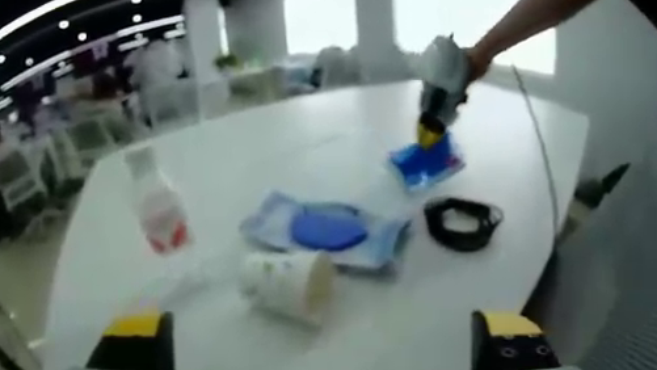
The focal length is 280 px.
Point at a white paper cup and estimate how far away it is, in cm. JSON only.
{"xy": [290, 285], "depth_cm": 23.3}
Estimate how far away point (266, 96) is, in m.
3.364
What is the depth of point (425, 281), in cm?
28.9
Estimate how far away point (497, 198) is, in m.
0.416
